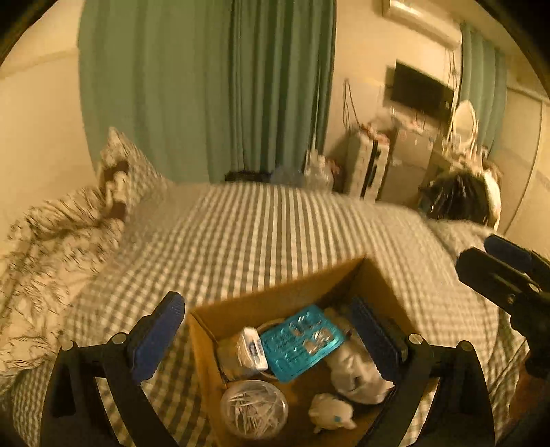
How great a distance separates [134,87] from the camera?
0.590m

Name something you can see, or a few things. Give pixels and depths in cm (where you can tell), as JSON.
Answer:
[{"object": "folded pale packet", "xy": [245, 355], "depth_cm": 20.0}, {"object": "small white plush toy", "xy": [330, 415]}, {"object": "teal blister card", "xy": [303, 342], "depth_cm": 23.1}, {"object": "open brown cardboard box", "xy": [285, 302], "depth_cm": 24.1}, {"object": "grey-and-white checked bedspread", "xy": [275, 233], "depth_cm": 41.3}]

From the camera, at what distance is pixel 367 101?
151.1 centimetres

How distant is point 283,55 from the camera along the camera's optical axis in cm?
142.0

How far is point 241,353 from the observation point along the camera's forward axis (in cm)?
20.3

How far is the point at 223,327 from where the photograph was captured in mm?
232

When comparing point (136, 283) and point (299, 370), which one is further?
point (136, 283)

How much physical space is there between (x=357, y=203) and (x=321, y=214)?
0.120 meters

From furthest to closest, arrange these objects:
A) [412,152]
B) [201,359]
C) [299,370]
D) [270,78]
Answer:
[270,78]
[412,152]
[299,370]
[201,359]

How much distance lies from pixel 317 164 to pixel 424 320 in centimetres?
135.4

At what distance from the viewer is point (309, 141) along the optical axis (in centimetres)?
194.7

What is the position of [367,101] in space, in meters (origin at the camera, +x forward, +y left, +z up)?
(1.513, -0.939, 1.236)

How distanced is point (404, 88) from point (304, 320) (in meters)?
2.163

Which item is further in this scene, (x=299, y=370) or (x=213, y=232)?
(x=213, y=232)

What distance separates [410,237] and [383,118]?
1.701 metres

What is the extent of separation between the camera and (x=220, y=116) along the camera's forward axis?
1.565 m

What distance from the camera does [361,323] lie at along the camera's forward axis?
96 millimetres

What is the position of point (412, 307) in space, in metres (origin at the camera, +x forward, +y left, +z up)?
(0.285, -0.250, -0.124)
